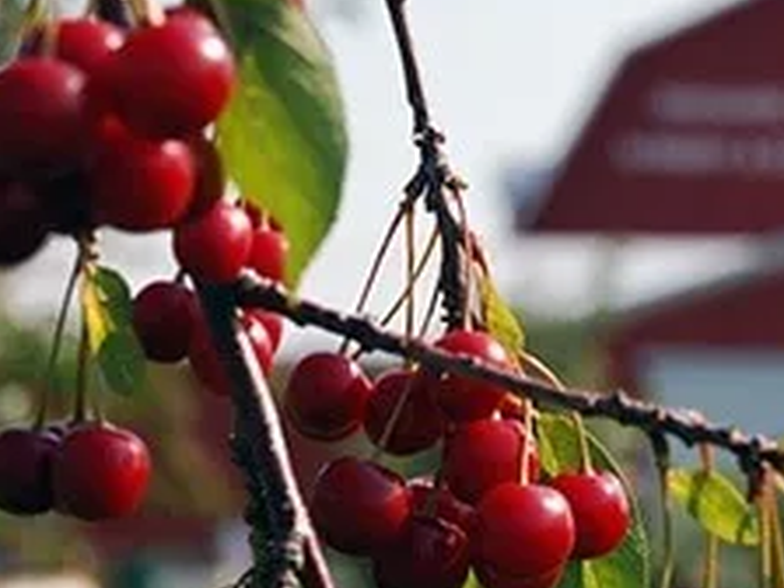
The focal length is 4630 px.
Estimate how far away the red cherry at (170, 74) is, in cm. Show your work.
Edge pixels: (105, 75), (236, 75)
Physical size ~ 2.0 cm
Apparent size = 236 - 105 = 131 px
Depth = focal length * physical size / apparent size = 4630 * 2.0 / 131 = 70.7 cm
